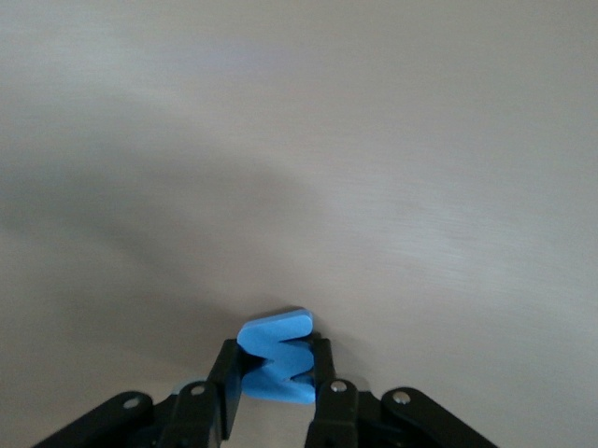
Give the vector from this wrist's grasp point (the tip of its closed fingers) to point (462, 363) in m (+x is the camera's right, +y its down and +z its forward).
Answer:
(0.086, 0.004, 0.002)

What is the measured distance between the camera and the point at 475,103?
159 millimetres

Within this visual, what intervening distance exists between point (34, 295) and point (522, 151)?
223 millimetres

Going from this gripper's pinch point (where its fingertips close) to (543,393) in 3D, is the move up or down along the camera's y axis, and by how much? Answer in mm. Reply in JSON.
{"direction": "down", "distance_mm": 20}

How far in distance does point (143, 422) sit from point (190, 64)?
13.3 centimetres

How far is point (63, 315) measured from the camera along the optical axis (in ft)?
0.504

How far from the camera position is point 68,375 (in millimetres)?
155

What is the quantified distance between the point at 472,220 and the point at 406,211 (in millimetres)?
31

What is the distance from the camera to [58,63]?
0.484 feet

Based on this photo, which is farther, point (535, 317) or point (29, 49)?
point (535, 317)

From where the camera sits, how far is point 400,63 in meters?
0.156

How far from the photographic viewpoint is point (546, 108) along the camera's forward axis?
16.1 cm

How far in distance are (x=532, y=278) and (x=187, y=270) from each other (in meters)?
0.156

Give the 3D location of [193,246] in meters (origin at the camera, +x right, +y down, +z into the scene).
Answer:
(-0.046, 0.009, 0.155)

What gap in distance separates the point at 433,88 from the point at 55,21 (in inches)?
6.30

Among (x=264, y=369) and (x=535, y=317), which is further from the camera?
(x=535, y=317)

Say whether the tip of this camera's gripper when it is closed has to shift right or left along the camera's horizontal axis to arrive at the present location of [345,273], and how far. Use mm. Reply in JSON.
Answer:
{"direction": "right", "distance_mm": 30}

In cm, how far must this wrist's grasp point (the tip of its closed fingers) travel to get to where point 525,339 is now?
11.6

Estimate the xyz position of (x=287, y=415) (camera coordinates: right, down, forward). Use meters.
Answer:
(-0.006, 0.086, 0.162)

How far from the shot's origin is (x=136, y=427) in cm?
10.3

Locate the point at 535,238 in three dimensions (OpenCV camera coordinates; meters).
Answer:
(0.108, 0.006, 0.164)

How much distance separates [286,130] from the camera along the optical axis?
154 millimetres

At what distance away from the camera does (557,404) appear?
6.69 inches

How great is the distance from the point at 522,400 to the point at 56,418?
211 millimetres
